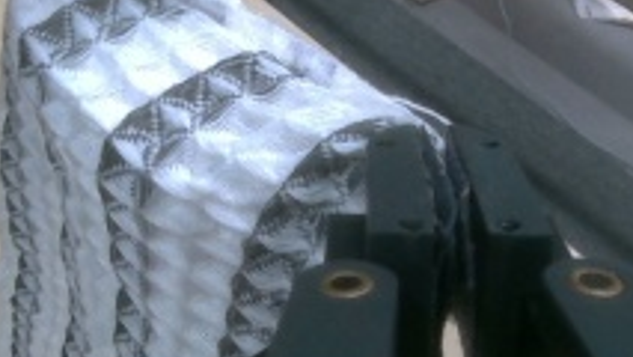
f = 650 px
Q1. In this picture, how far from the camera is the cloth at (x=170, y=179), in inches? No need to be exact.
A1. 4

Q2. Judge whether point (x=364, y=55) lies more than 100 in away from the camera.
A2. no

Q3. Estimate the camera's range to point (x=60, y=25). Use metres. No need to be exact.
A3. 0.14

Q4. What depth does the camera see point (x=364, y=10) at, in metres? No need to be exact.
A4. 1.84

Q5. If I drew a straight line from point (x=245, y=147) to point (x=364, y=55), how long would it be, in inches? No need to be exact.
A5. 65

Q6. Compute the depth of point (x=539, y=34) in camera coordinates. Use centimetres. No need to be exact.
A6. 194

